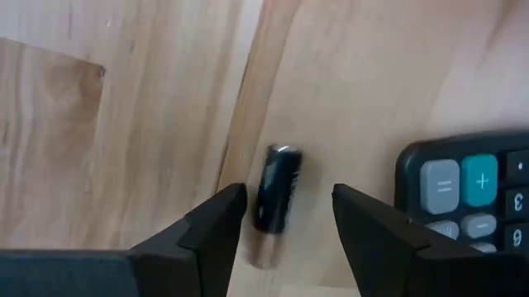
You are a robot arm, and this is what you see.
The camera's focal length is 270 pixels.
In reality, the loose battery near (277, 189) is 13mm wide.
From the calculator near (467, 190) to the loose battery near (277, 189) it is 80mm.
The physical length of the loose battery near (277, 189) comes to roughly 37mm.
